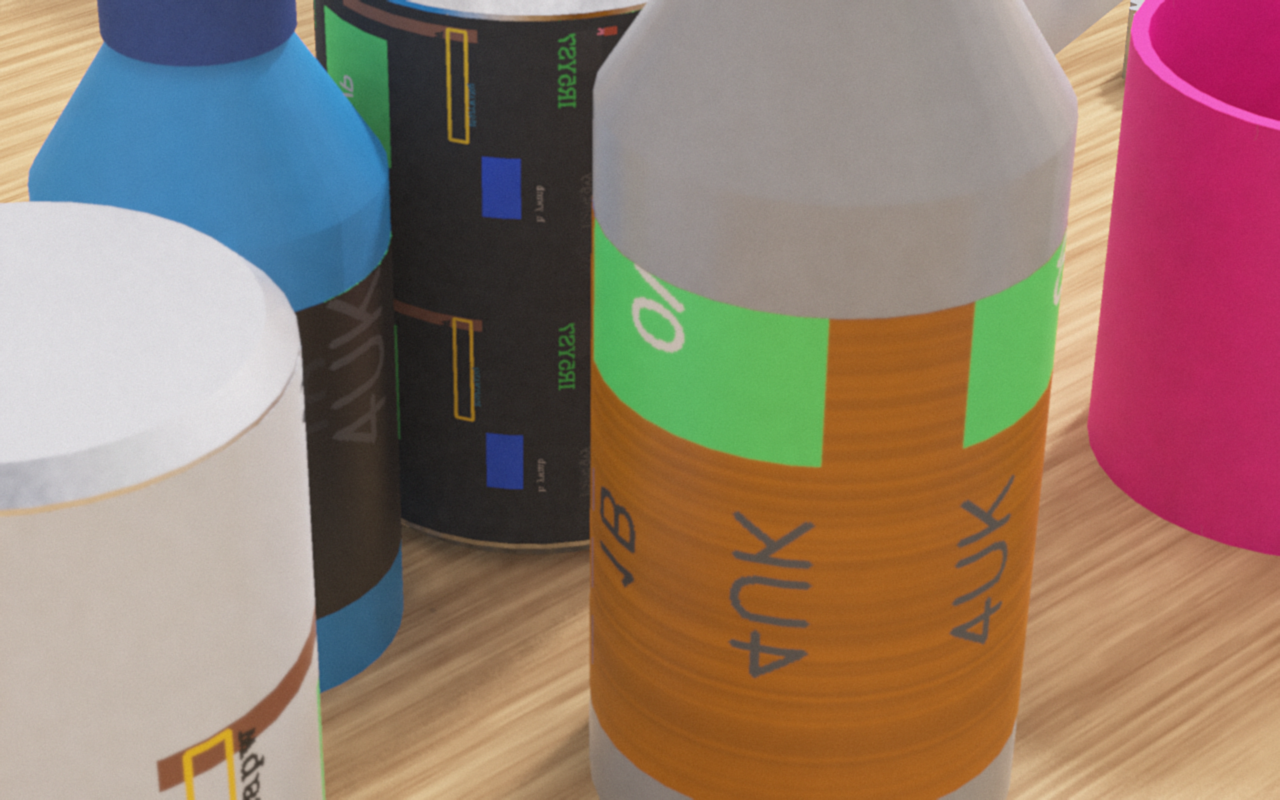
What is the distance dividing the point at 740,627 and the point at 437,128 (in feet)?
0.35

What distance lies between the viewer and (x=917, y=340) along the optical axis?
392mm

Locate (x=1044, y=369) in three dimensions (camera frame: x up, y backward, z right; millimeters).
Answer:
(4, -416, 58)

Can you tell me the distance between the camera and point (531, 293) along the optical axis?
487 mm

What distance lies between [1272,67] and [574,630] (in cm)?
17.4

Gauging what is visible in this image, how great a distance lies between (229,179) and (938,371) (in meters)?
0.11

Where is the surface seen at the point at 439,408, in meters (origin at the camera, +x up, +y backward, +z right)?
(-0.001, -0.502, -0.035)

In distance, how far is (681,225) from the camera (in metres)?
0.39

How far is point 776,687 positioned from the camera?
422 millimetres

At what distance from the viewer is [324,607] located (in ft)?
1.56

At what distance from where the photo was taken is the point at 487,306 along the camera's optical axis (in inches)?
19.24

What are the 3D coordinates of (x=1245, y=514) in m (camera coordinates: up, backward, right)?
(-0.020, -0.520, 0.108)

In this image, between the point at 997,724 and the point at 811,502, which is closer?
the point at 811,502

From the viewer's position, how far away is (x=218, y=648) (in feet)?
1.20

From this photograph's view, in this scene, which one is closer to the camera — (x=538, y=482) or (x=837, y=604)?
(x=837, y=604)

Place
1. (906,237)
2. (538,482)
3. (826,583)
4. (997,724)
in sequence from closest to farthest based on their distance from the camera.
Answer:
(906,237) → (826,583) → (997,724) → (538,482)

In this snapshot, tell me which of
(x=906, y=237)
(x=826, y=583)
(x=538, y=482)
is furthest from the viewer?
(x=538, y=482)

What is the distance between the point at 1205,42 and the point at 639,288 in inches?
7.23

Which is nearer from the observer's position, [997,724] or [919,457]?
[919,457]

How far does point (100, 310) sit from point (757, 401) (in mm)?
90

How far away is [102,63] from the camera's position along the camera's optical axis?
0.44m

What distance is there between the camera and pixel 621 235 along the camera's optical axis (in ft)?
1.32

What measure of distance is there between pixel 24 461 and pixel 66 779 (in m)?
0.04
